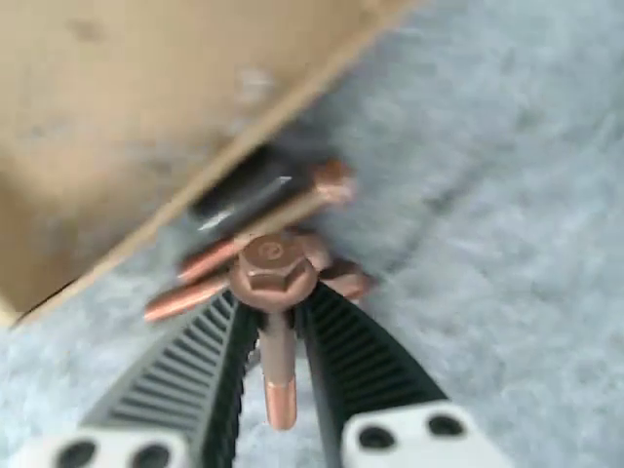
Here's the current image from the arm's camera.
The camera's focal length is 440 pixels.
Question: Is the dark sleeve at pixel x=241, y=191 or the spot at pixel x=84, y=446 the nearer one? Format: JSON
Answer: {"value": "spot at pixel x=84, y=446"}

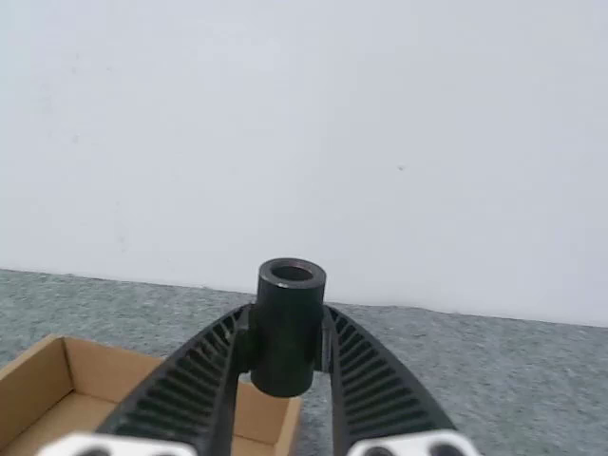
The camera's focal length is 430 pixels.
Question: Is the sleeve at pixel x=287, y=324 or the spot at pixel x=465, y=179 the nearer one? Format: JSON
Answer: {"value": "sleeve at pixel x=287, y=324"}

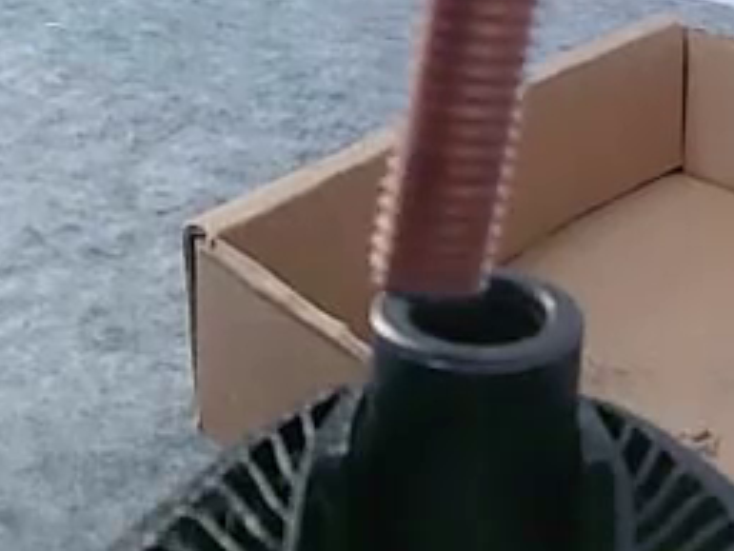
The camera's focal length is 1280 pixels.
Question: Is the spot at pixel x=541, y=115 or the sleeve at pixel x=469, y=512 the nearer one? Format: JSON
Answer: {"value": "sleeve at pixel x=469, y=512"}

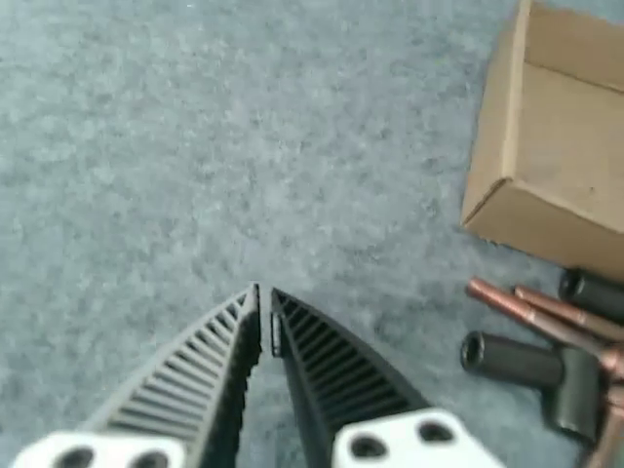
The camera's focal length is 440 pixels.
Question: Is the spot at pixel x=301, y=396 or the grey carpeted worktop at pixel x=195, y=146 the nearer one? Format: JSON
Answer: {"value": "spot at pixel x=301, y=396"}

